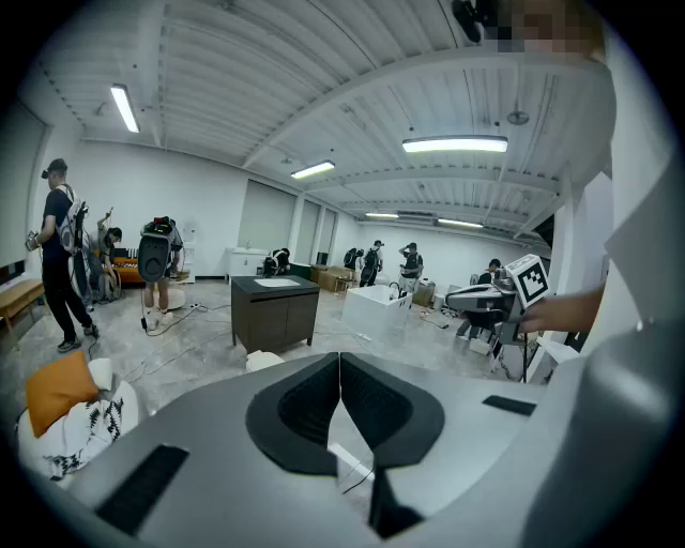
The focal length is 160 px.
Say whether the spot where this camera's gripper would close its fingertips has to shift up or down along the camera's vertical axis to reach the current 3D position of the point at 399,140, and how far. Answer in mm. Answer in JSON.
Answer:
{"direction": "up", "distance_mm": 2010}

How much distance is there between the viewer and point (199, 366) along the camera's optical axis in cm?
105.3

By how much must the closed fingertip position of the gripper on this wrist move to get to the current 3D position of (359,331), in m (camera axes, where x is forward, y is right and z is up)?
(2.343, 0.296, -0.814)

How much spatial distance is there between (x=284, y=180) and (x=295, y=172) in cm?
109.4

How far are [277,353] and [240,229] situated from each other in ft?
10.776

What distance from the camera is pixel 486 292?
24.5 centimetres

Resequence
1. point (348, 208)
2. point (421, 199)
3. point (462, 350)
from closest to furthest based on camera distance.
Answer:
point (462, 350)
point (421, 199)
point (348, 208)

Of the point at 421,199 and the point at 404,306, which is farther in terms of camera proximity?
the point at 421,199

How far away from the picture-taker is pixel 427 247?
501.9 cm

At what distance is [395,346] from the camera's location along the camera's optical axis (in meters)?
2.169

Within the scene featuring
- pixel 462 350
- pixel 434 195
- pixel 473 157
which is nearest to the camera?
pixel 473 157

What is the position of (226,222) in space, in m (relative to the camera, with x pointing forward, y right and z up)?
(3.191, -2.601, 1.243)

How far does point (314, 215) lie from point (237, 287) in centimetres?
445.6

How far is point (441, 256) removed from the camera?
4768 mm

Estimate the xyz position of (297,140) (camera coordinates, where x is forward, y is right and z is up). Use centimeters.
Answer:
(222.6, -71.9, 228.9)

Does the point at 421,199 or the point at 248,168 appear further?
the point at 421,199

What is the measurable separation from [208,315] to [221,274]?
1.898 metres

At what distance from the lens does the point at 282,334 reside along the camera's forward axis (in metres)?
1.457

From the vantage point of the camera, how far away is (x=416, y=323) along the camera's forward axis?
316.8 cm

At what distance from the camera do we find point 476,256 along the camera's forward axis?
4110 millimetres

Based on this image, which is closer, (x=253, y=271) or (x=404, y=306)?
(x=404, y=306)

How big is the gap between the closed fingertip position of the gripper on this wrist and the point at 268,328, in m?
1.416

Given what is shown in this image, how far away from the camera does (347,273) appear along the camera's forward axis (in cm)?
473.4

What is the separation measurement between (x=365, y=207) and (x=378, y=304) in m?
3.836

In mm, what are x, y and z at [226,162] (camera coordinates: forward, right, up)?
(2673, -2463, 2485)

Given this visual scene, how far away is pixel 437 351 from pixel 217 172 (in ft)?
17.891

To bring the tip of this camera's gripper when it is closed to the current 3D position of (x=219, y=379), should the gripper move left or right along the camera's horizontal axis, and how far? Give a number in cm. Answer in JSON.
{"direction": "left", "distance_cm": 99.3}
